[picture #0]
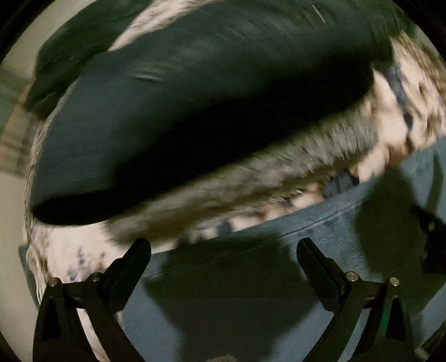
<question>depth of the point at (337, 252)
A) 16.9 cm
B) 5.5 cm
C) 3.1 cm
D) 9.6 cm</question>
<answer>D) 9.6 cm</answer>
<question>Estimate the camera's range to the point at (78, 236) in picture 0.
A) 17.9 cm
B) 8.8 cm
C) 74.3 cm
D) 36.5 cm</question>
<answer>A) 17.9 cm</answer>
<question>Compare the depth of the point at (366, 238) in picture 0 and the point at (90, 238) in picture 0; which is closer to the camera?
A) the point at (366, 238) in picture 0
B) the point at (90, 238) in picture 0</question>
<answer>A) the point at (366, 238) in picture 0</answer>
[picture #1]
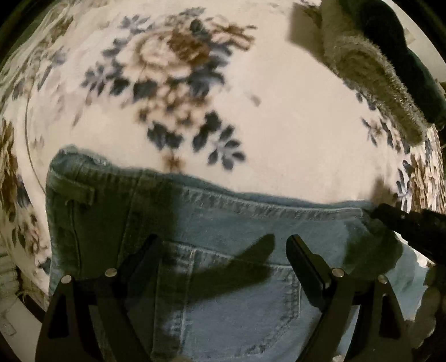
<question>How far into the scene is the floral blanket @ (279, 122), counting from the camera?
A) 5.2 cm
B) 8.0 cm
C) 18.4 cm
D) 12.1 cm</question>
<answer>D) 12.1 cm</answer>
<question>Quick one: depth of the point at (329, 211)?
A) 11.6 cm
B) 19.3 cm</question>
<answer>A) 11.6 cm</answer>
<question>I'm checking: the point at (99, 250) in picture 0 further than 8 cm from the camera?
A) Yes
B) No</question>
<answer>A) Yes</answer>
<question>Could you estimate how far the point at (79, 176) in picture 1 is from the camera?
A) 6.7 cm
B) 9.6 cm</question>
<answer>B) 9.6 cm</answer>
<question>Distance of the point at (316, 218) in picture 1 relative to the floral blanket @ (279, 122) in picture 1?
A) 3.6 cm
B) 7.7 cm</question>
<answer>B) 7.7 cm</answer>
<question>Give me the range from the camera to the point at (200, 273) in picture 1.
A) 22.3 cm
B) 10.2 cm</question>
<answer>B) 10.2 cm</answer>
